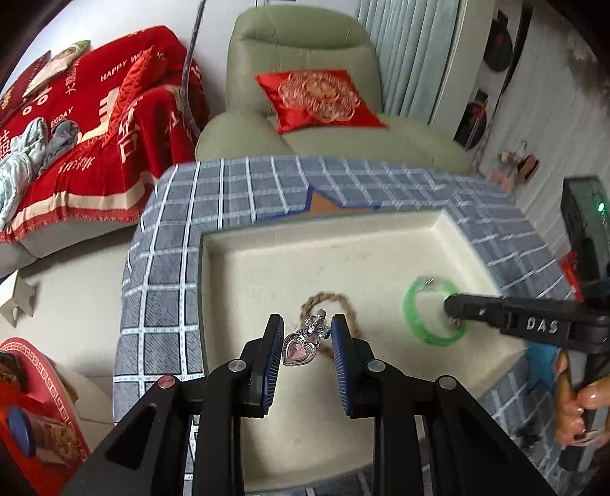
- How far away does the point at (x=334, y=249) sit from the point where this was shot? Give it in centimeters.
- 24.1 centimeters
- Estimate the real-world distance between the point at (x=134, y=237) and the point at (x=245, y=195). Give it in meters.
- 0.186 meters
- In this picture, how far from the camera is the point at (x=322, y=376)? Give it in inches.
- 6.4 inches
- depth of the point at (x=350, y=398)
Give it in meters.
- 0.064 meters
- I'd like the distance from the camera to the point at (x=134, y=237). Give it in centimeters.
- 28.2 centimeters
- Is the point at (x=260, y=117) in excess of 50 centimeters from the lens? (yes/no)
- Yes
